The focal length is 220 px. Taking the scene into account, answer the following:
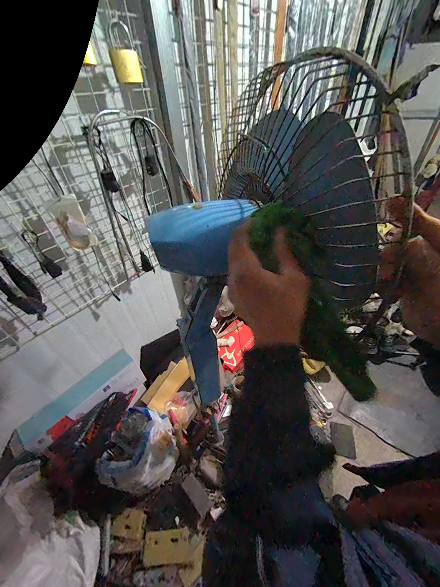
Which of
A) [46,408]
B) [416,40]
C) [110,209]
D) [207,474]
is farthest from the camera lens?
[416,40]

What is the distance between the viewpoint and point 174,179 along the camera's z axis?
2.545 feet

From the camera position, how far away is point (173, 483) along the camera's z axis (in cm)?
97.4

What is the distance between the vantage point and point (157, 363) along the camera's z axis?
3.779 ft

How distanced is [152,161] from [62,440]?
98.5 cm

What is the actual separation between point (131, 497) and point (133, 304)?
793 mm

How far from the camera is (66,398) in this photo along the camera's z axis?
87.9cm

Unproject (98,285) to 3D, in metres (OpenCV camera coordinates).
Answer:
(-0.437, -0.028, 0.800)

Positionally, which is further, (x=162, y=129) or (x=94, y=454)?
(x=94, y=454)

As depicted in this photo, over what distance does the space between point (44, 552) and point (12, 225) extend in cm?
99.4

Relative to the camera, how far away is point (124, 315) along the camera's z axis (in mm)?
971

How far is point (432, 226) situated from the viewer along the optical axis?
0.199m

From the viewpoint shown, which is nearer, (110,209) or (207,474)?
(110,209)

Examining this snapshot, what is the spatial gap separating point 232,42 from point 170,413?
57.68 inches

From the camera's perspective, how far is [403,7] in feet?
4.504

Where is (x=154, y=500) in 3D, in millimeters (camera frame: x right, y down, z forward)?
(-273, 862, 926)

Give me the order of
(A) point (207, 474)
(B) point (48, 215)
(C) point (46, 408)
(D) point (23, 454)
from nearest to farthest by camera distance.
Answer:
1. (B) point (48, 215)
2. (D) point (23, 454)
3. (C) point (46, 408)
4. (A) point (207, 474)

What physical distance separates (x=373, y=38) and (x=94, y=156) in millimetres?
2020

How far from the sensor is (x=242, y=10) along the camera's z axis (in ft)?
2.285

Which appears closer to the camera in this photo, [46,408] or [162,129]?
[162,129]

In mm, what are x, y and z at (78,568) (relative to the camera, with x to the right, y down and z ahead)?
(-481, 932, 756)

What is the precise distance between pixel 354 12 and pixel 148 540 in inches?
97.78

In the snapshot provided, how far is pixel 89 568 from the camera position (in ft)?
2.554
